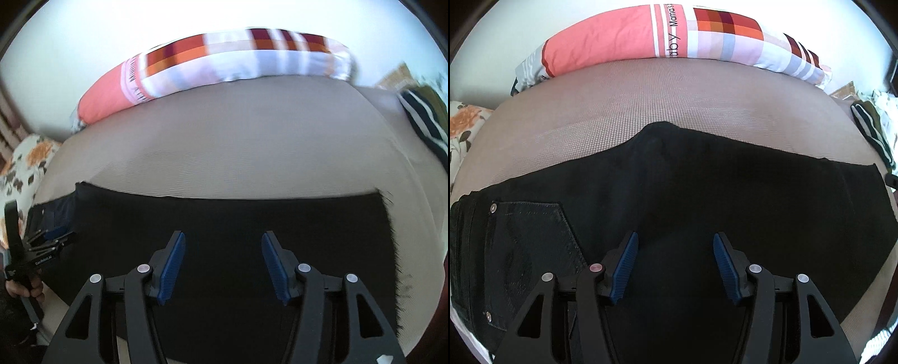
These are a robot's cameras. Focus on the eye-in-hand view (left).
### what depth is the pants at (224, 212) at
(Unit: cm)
approx. 19.3 cm

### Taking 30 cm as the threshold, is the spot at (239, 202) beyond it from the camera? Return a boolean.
false

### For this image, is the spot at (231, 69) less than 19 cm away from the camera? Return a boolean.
false

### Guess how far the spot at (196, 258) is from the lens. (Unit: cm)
approx. 17.1 cm

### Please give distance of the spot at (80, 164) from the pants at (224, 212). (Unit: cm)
approx. 42.2 cm

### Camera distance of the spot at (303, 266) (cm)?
approx. 7.7 cm

